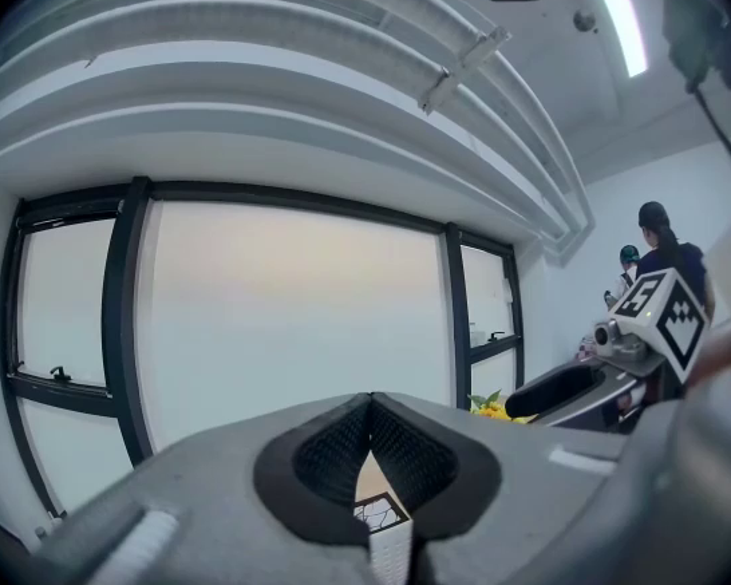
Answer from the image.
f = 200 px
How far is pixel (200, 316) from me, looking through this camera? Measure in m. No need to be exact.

Roughly 0.68 meters from the viewpoint.

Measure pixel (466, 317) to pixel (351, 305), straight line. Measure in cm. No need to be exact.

It comes to 78 centimeters.

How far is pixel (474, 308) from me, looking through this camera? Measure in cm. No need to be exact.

134 centimeters or so.

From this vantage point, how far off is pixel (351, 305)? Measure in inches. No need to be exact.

Roughly 38 inches from the viewpoint.

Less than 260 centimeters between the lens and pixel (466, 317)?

yes

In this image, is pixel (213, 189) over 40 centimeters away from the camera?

yes

